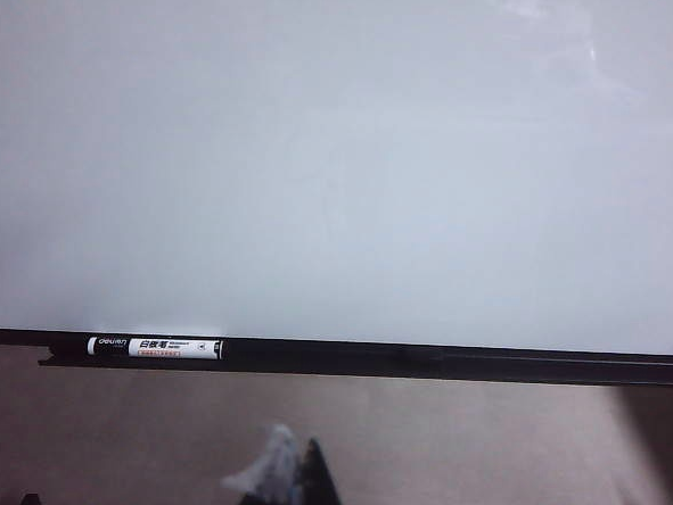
Question: How far does pixel [140, 44] lie from the point of view of this shot, in centimeters?
Answer: 34.7

Question: Let me know the depth of pixel [122, 63]. Answer in centimeters.
Answer: 35.3

Question: Pixel [383, 180] and pixel [71, 462]: which one is nearer to the camera?
Answer: pixel [383, 180]

